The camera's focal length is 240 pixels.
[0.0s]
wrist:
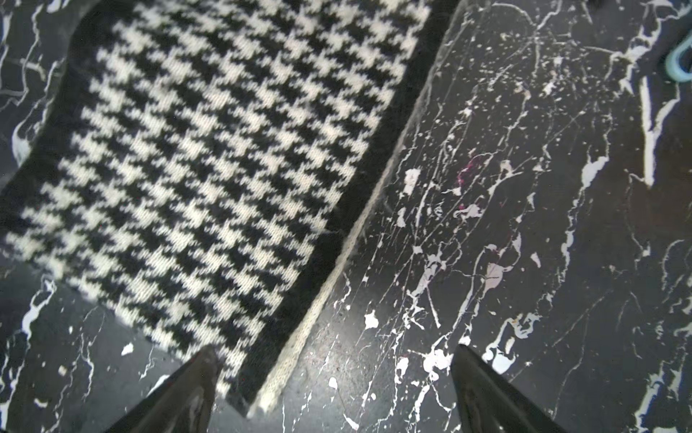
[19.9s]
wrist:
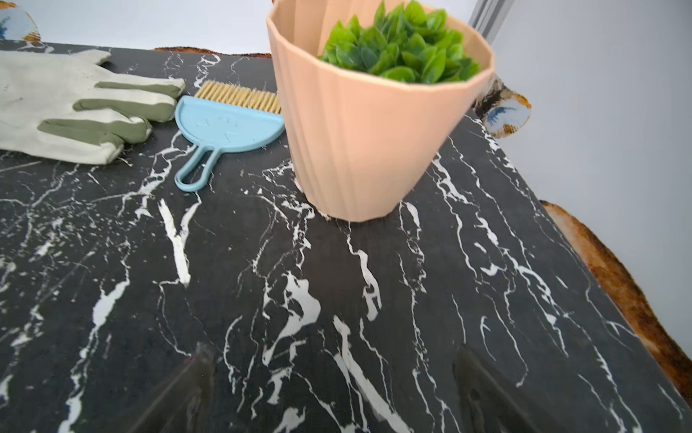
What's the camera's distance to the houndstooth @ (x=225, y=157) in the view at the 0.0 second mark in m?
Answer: 0.170 m
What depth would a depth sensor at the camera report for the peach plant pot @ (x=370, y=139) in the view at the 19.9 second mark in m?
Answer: 0.132 m
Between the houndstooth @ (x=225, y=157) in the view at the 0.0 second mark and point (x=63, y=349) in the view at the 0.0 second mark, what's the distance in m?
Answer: 0.176 m
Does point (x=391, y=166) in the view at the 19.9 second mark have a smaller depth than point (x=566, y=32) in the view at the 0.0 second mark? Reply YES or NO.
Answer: YES
